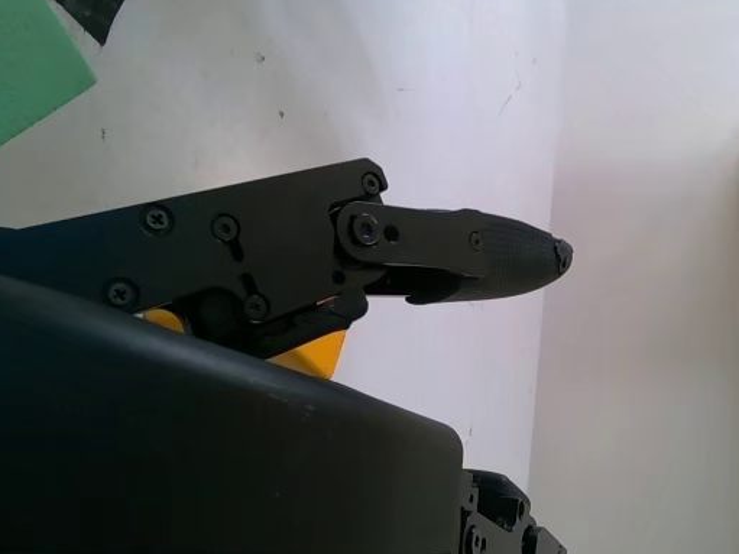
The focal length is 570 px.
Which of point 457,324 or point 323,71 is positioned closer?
point 323,71

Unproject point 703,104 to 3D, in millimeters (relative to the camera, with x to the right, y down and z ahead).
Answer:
(595, -307, 969)

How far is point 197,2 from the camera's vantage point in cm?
22.6

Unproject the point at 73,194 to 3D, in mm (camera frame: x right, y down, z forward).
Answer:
(-89, -25, 179)

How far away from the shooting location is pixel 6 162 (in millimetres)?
163

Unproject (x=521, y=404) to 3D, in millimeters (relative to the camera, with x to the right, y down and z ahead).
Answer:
(166, 139, 605)

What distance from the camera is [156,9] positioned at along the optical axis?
0.21 metres

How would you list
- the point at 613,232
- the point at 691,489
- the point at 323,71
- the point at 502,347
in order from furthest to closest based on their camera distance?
the point at 613,232 > the point at 691,489 > the point at 502,347 > the point at 323,71

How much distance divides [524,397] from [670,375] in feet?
0.98

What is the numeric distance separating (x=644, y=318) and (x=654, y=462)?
0.21 metres

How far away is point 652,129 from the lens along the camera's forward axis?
990 mm

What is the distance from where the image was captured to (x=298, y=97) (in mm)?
281

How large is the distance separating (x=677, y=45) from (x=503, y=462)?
929 mm

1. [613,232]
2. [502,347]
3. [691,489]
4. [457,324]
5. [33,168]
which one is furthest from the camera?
[613,232]

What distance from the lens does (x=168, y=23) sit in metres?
0.21

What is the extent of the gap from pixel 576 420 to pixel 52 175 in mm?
770

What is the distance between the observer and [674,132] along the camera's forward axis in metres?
0.97

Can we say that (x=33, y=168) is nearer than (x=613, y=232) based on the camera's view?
Yes

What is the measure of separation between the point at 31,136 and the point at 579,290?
853mm

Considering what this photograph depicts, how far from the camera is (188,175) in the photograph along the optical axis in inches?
8.65

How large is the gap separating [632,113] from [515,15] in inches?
20.38

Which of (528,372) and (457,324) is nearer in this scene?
(457,324)

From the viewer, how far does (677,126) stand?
97.1 cm
